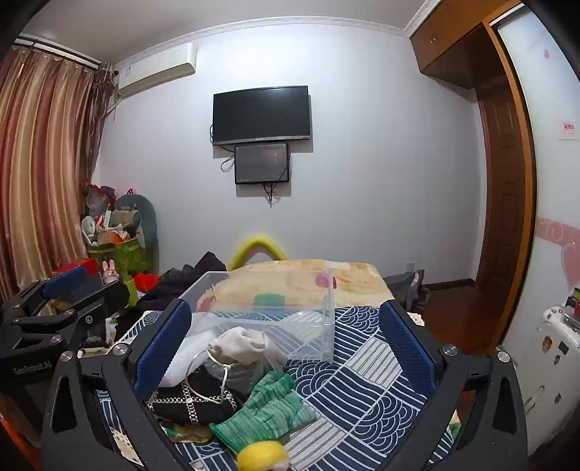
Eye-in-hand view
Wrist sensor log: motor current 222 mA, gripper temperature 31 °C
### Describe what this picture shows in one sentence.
A robot's two dark gripper fingers with blue pads reach over a bed with a blue and white patterned cover, holding a clear plastic bin and a pile of cloth items, in a room with striped curtains, an air conditioner and dark screens on the wall.

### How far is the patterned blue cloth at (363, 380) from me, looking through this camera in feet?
0.8 feet

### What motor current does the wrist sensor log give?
The motor current is 222 mA.

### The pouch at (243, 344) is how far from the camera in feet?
0.7 feet

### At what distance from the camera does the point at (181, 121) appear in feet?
5.0 feet

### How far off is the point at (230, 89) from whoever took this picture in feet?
4.7 feet

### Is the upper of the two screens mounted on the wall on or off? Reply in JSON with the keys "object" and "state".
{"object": "upper wall screen", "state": "off"}

